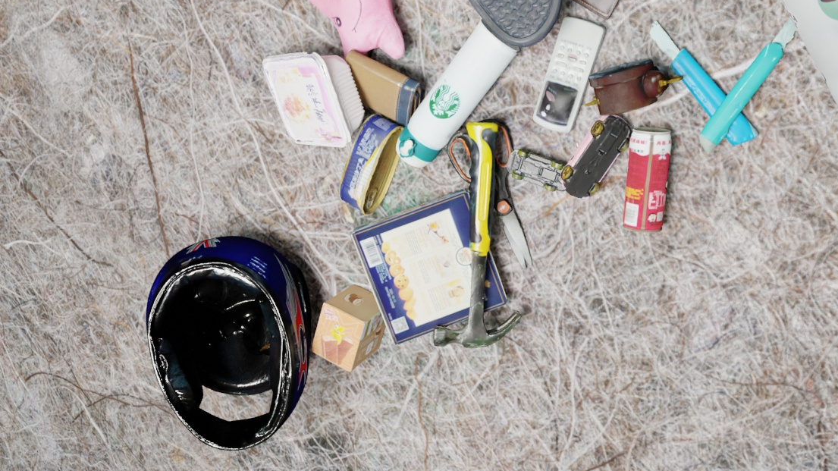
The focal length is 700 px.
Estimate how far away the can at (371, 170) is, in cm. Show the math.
Edge pixels: (390, 119), (354, 207)
Actual span ≈ 14.2 cm
Span in the image = √((390 - 354)² + (207 - 119)²) = 95 px
Distance = focal length × actual span / span in the image = 700 × 14.2 / 95 = 104.6 cm
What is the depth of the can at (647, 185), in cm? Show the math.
Edge pixels: (651, 127), (643, 230)
Actual span ≈ 13.6 cm
Span in the image = √((651 - 643)² + (230 - 127)²) = 103 px
Distance = focal length × actual span / span in the image = 700 × 13.6 / 103 = 92.4 cm
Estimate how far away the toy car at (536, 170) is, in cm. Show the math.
Edge pixels: (508, 163), (563, 181)
Actual span ≈ 8.1 cm
Span in the image = √((563 - 508)² + (181 - 163)²) = 58 px
Distance = focal length × actual span / span in the image = 700 × 8.1 / 58 = 97.8 cm
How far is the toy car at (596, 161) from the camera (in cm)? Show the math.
Edge pixels: (622, 117), (569, 194)
Actual span ≈ 12.6 cm
Span in the image = √((622 - 569)² + (194 - 117)²) = 93 px
Distance = focal length × actual span / span in the image = 700 × 12.6 / 93 = 94.8 cm
